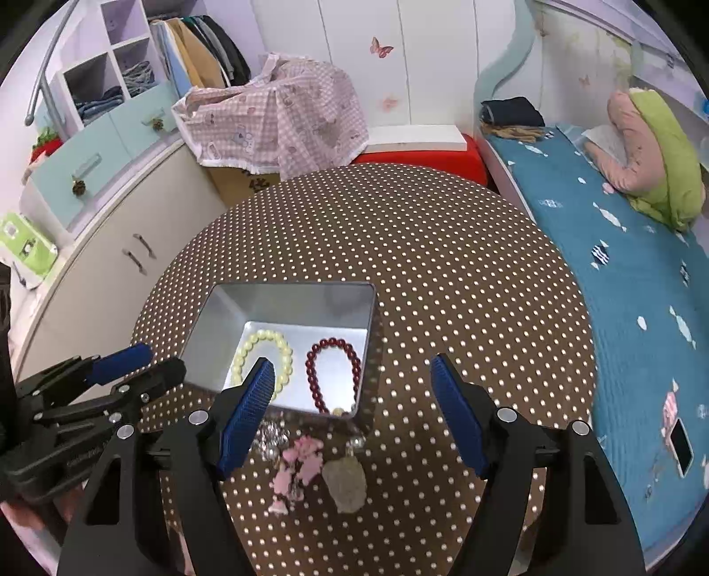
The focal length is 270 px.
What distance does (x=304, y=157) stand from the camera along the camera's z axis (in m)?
0.860

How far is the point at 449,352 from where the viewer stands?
21.8cm

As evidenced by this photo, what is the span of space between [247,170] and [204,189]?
21.6 centimetres

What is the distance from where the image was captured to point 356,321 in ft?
0.769

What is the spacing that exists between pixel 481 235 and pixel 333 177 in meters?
0.263

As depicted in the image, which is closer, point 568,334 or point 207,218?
point 568,334

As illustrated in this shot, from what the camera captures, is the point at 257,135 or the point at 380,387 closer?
the point at 380,387

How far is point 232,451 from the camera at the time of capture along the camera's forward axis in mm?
67

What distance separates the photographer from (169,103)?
76.3cm

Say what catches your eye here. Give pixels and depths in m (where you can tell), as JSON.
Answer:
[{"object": "blue sheet", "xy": [621, 275]}, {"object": "pink charm", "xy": [311, 467], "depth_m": 0.177}, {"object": "dark red bead bracelet", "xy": [332, 359]}, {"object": "sparkly chain", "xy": [270, 432]}, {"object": "brown polka-dot round table", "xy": [442, 275], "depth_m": 0.268}, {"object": "pale cream bead bracelet", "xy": [248, 349]}]

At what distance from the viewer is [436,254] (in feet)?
0.941

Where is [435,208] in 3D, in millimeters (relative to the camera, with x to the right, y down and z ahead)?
(113, -114, 336)

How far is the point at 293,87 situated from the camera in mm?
756

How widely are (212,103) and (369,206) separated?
3.081ft

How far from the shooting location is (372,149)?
1.264m

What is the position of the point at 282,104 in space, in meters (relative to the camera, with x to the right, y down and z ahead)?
(-0.224, -0.631, 0.728)

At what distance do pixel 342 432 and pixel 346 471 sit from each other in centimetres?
3.2

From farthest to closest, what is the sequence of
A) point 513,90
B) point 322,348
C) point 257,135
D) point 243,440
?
point 513,90, point 257,135, point 322,348, point 243,440
